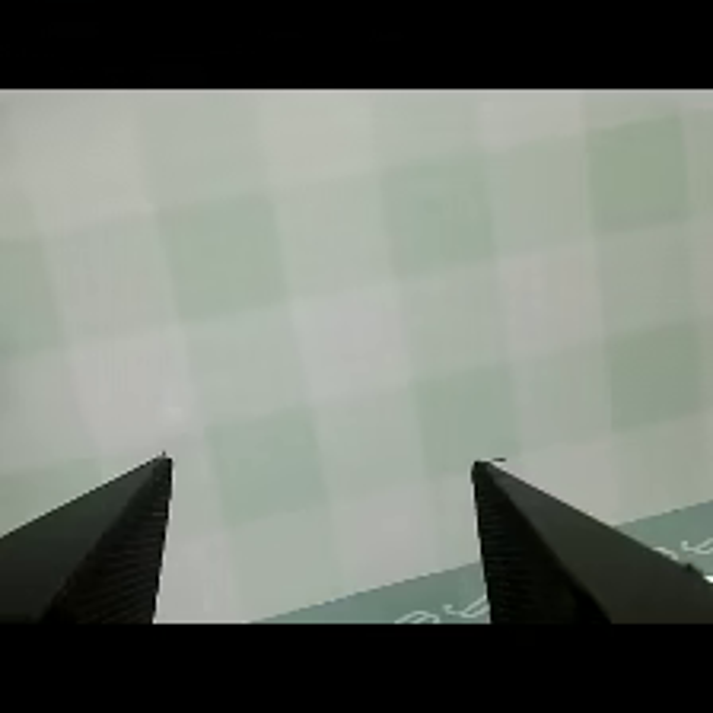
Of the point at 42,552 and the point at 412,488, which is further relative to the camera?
the point at 412,488

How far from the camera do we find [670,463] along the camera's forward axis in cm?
30.7

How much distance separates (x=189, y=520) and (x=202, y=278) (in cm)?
8.9

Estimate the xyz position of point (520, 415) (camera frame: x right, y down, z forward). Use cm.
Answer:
(7.2, 1.8, 29.2)

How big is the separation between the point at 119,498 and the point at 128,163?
0.176m

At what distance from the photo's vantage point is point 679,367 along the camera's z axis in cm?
29.9

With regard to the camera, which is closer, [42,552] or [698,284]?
[42,552]

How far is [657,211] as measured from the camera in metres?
0.284

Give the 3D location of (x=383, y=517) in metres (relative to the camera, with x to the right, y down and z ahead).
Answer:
(0.020, 0.057, 0.292)

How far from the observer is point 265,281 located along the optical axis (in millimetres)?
266

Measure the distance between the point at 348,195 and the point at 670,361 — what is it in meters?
0.142

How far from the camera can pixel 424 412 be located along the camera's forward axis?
0.938 ft

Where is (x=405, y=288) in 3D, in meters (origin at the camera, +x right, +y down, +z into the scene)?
(0.026, -0.029, 0.275)

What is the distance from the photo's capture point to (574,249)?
282mm

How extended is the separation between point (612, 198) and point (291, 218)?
11.9 cm

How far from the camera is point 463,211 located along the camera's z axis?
272mm

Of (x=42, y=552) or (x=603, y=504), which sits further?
(x=603, y=504)

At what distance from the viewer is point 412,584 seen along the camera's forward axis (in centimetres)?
30.1

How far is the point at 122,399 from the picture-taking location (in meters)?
0.266

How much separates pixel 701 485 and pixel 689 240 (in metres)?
0.100

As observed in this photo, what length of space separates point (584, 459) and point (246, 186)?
0.167 m
